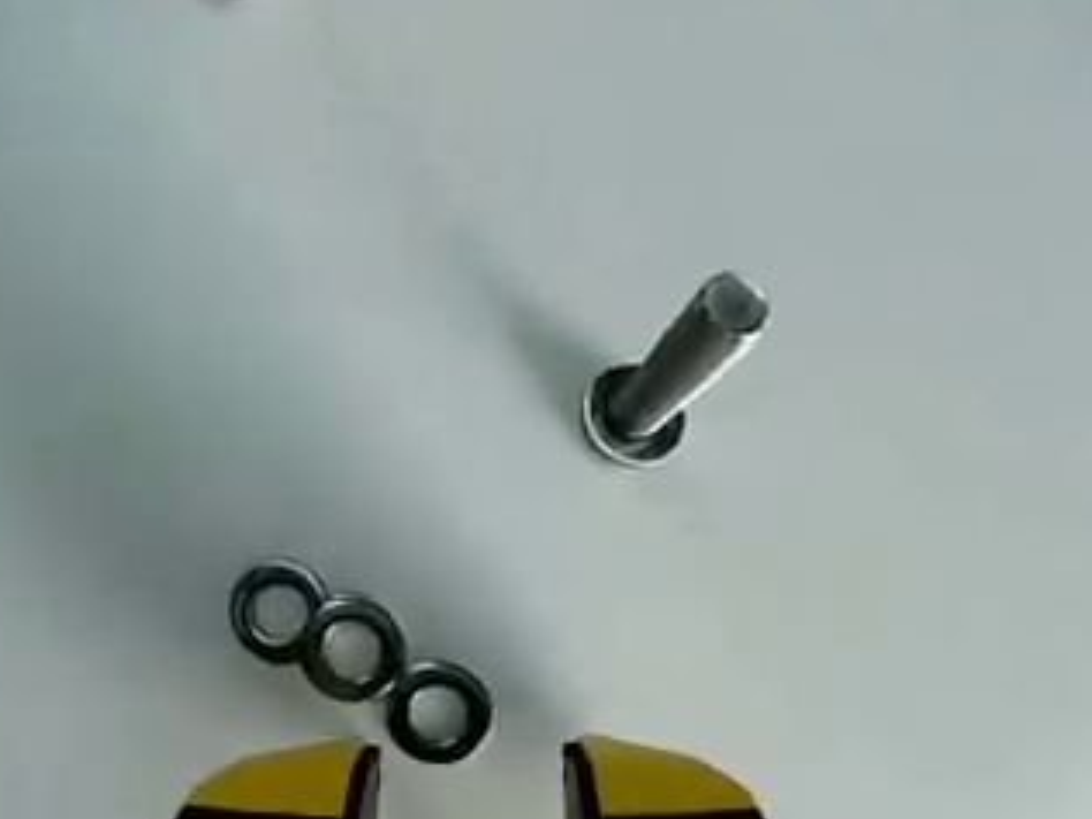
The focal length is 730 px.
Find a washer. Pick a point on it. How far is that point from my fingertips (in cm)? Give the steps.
Where the fingertips would meet: pixel (501, 724), depth ≈ 12.8 cm
Washer: pixel (433, 675), depth ≈ 12.9 cm
Forward = object depth - fingertip depth = 12.9 - 12.8 = 0.1 cm
Right of the fingertips ≈ -1.3 cm
Down from the fingertips ≈ -1.0 cm
Total distance = √(forward² + right² + down²) = √(0.1² + (-1.3)² + (-1.0)²) = 1.6 cm
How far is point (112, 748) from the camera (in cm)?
12.7
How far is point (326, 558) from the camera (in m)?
0.136
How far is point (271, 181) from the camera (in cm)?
15.4
